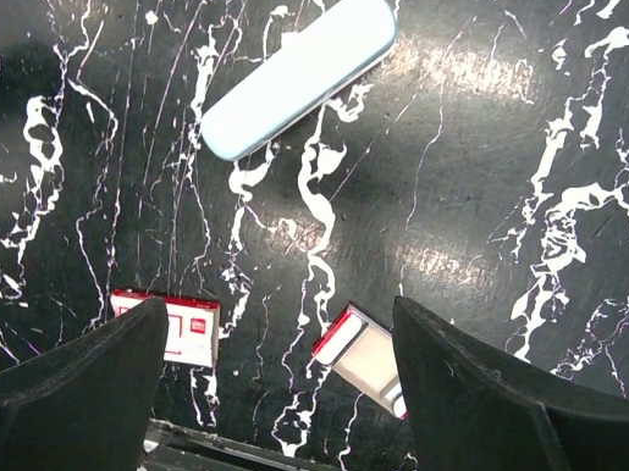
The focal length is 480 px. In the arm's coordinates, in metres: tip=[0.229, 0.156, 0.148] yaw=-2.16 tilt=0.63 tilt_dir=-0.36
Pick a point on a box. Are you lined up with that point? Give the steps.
Box: at (193, 319)
Where the gripper would land if lowered vertically: (317, 222)
Error right in the picture ≈ -0.073 m
Error up in the picture ≈ -0.061 m
Picture right, in the arm's axes = (cos(yaw), sin(yaw)) = (cos(-2.16), sin(-2.16)) = (-0.556, -0.831)
Picture up, in the arm's axes = (-sin(yaw), cos(yaw)) = (0.831, -0.556)
Move = error right × picture right + error up × picture up = -0.073 × (-0.556, -0.831) + (-0.061) × (0.831, -0.556) = (-0.010, 0.095) m
New position = tip + move = (0.229, 0.156) + (-0.010, 0.095) = (0.219, 0.251) m
Distance to move = √((-0.010)² + 0.095²) = 0.096 m
Lined up (within 0.02 m)? 0.096 ≥ 0.02, so no
